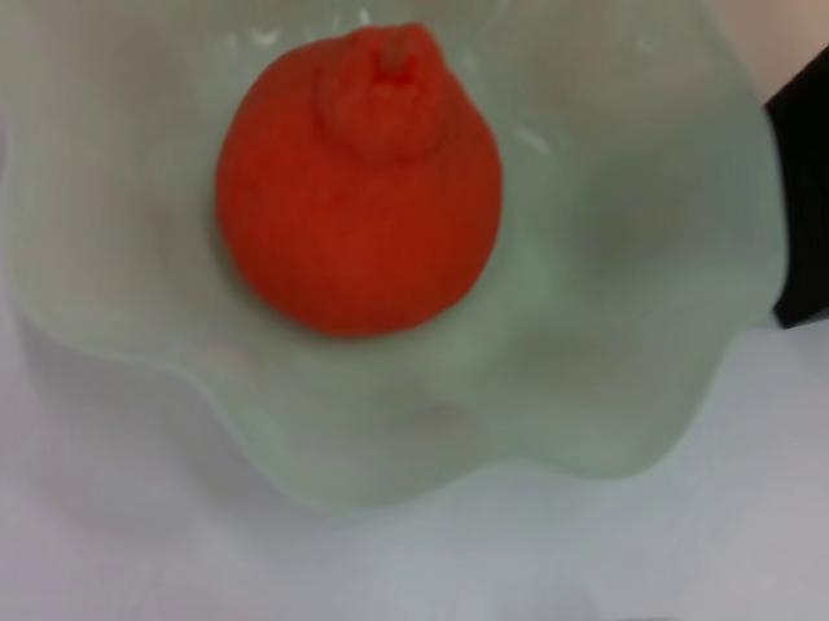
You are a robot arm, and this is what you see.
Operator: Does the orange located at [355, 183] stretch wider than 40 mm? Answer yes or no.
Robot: yes
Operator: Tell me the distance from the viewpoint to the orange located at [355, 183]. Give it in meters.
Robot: 0.188 m
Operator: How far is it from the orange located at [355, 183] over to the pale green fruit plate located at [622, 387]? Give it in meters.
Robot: 0.089 m
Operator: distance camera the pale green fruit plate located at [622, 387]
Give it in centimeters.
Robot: 21.0 cm
